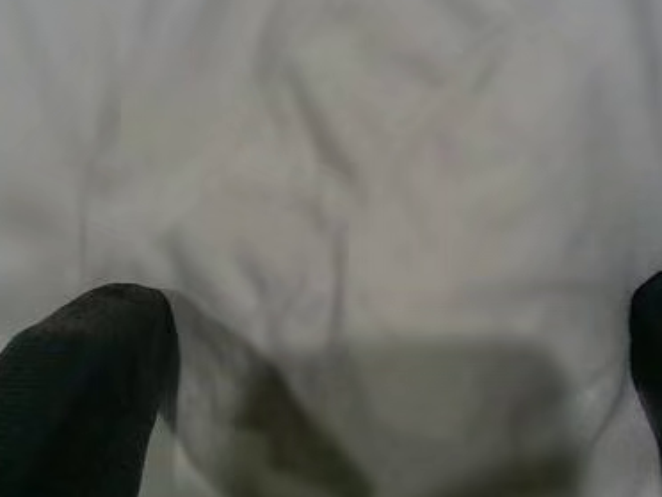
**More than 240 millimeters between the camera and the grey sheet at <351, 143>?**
No.

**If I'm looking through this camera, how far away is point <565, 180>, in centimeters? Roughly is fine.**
9 centimeters, roughly.

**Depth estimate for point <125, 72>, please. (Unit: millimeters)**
Looks like 105 millimeters.

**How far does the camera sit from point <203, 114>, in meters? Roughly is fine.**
0.10 meters or so.

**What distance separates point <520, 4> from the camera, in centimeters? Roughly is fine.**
I'd estimate 10 centimeters.

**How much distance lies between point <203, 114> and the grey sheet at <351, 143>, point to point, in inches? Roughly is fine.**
1 inch or so.

